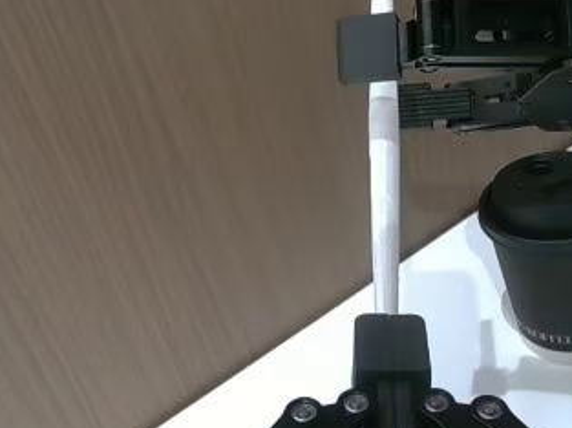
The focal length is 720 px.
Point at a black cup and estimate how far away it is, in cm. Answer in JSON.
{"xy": [560, 213], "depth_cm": 37.4}
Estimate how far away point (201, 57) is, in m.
0.421
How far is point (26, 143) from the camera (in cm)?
36.9
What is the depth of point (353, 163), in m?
0.513
